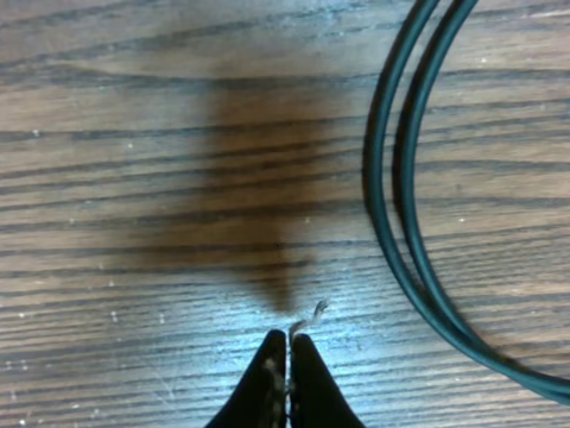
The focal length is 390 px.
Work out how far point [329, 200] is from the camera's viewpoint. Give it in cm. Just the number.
9.8

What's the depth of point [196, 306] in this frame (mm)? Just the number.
106

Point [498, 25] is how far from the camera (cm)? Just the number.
8.7

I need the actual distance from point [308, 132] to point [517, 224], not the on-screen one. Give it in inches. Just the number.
2.4

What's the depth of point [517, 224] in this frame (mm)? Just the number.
102

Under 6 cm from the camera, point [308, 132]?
no

